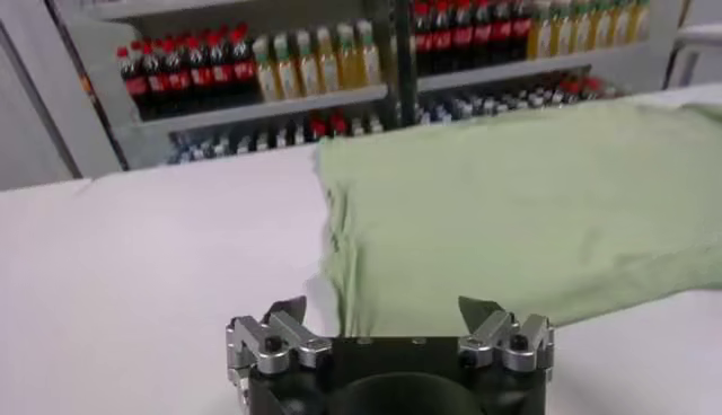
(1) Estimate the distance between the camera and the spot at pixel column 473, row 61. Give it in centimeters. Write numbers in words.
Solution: One hundred thirty-two centimetres
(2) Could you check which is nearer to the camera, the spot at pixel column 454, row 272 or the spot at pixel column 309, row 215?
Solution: The spot at pixel column 454, row 272
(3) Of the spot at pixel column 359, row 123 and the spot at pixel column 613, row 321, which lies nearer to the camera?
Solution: The spot at pixel column 613, row 321
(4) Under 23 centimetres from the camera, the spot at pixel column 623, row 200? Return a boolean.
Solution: False
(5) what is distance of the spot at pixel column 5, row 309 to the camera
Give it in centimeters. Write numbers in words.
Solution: Thirty-seven centimetres
